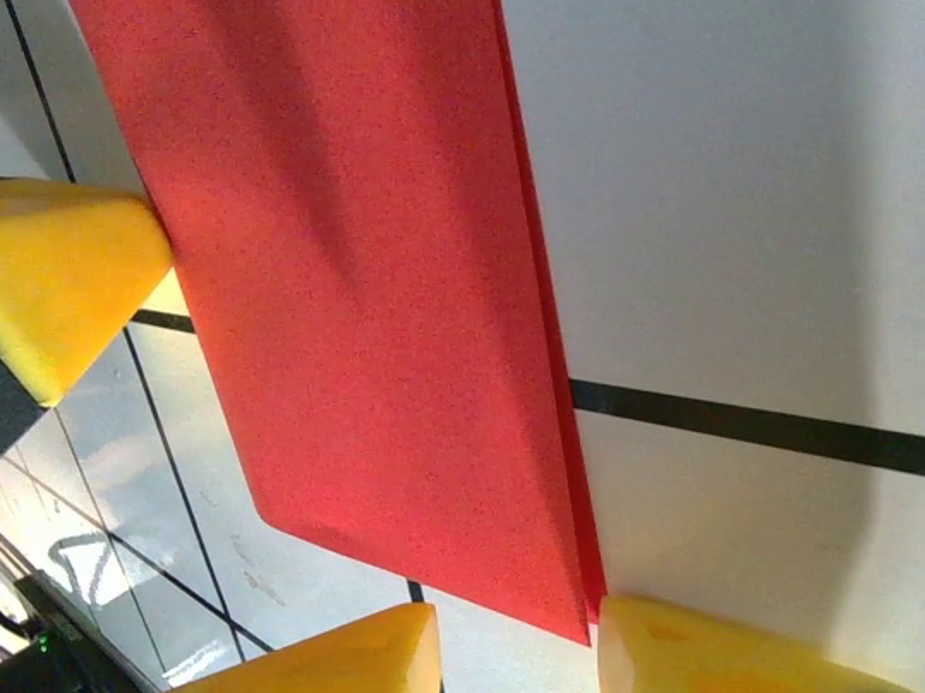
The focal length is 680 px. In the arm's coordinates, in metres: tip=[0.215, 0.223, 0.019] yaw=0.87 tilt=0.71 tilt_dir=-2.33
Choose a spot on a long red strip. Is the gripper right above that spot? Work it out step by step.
Long red strip: pixel (316, 115)
Going straight down, the gripper lands at: (554, 600)
Offset right in the image ≈ -0.038 m
Offset up in the image ≈ 0.066 m
Image right, in the arm's axes = (cos(yaw), sin(yaw)) = (cos(0.87), sin(0.87)) = (0.645, 0.764)
Image up, in the arm's axes = (-sin(yaw), cos(yaw)) = (-0.764, 0.645)
Move = offset right * image right + offset up * image up = -0.038 * (0.645, 0.764) + 0.066 * (-0.764, 0.645) = (-0.075, 0.014) m
New position = tip + move = (0.215, 0.223) + (-0.075, 0.014) = (0.140, 0.237) m
Distance to move = sqrt((-0.075)^2 + 0.014^2) = 0.076 m
Lined up (within 0.02 m)? 0.076 >= 0.02, so no
